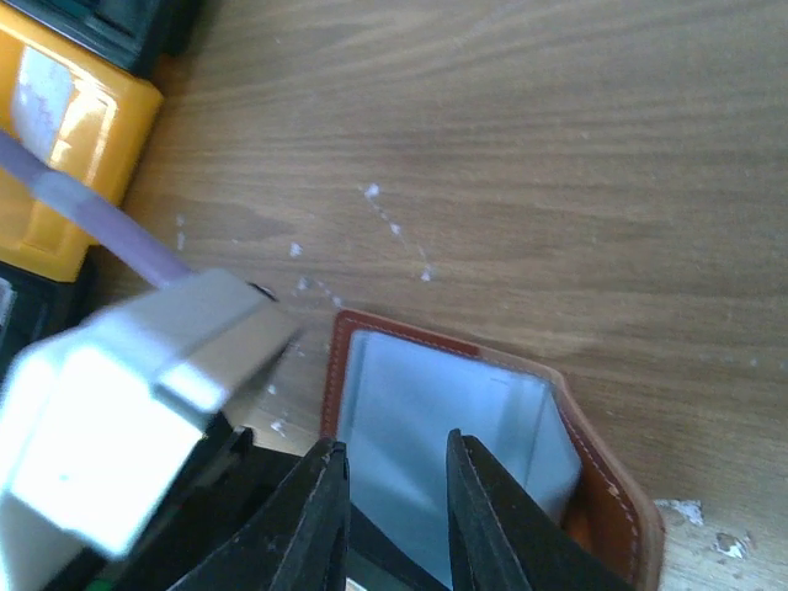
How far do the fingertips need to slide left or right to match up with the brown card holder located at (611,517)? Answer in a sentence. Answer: Taken left-right from the claw, the brown card holder located at (611,517) is located 59 mm to the right.
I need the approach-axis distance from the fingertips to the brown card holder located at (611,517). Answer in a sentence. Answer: Ignoring sideways offset, the brown card holder located at (611,517) is ahead of the fingertips along the tool axis by 20 mm.
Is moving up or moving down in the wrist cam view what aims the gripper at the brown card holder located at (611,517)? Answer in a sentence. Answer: For the fingers to point right at the brown card holder located at (611,517), the wrist-cam view says move down.
